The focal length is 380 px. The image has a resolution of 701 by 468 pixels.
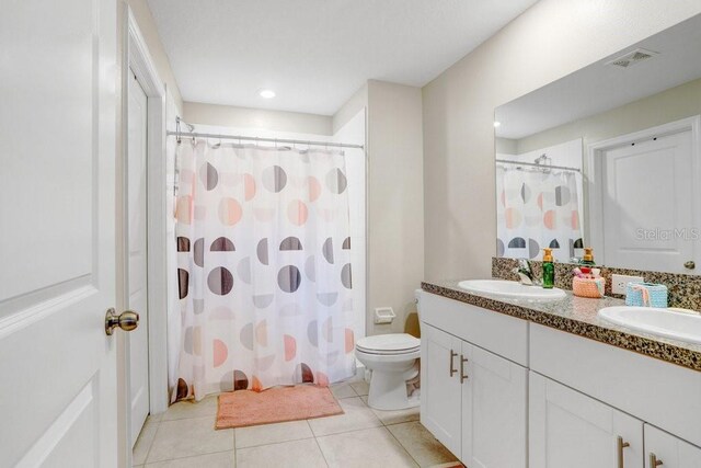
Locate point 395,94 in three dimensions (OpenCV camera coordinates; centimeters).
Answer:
(36, -109, 299)

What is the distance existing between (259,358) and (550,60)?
8.59 feet

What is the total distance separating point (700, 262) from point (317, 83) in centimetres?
259

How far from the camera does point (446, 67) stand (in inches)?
107

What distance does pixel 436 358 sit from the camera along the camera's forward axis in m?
1.95

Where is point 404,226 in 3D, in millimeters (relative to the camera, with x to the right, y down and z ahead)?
(426, -60, 2998)

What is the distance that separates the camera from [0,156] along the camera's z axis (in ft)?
1.49

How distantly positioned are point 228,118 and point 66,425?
328 cm

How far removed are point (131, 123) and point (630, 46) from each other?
2355mm

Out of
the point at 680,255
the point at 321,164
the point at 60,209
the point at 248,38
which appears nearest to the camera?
the point at 60,209

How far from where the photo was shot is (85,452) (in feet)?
2.30

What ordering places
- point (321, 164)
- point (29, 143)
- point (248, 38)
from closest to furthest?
1. point (29, 143)
2. point (248, 38)
3. point (321, 164)

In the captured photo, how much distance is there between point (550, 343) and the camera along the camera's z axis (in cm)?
129

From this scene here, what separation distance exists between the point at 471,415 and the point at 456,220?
4.44 ft

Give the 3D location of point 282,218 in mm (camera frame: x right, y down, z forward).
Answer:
(-513, -115, 2861)

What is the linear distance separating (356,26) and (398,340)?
1.99m

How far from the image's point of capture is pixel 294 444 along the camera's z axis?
207 centimetres

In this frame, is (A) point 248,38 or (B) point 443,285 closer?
(B) point 443,285

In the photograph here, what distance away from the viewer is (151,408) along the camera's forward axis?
2422mm

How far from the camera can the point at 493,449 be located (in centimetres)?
153

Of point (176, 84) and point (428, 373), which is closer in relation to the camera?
point (428, 373)

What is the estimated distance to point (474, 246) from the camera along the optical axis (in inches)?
98.6

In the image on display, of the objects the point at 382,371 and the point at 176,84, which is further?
the point at 176,84
